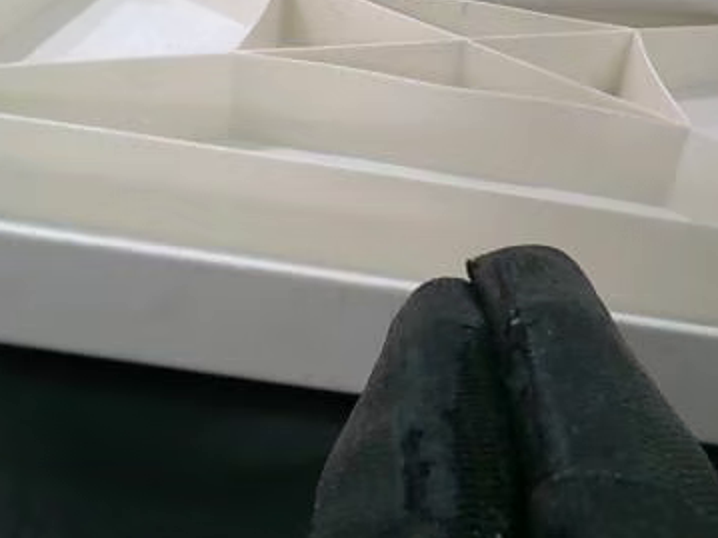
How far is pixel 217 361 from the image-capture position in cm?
18.5

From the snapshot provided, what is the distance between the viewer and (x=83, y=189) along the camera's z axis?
0.191 meters

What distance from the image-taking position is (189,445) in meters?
0.183

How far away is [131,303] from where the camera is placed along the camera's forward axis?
0.591 ft

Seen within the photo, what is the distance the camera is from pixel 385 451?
67 millimetres

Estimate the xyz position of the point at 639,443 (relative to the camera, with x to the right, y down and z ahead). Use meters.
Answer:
(0.022, 0.013, 0.062)

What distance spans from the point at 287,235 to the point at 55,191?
0.178 feet

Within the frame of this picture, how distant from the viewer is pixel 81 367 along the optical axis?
19.1 centimetres

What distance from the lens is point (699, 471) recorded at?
0.061m

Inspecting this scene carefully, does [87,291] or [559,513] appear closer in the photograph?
[559,513]

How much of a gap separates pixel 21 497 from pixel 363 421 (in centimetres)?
13.2

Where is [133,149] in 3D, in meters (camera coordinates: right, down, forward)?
(-0.050, -0.027, 0.183)

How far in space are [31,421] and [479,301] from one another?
0.136 metres

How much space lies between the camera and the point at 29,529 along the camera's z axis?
0.573 ft

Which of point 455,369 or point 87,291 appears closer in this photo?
point 455,369

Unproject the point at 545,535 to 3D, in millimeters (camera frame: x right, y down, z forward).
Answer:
(14, 19, 60)

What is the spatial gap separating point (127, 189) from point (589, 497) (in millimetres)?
151

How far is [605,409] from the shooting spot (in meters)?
0.065

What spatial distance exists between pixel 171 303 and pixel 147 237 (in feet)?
0.080
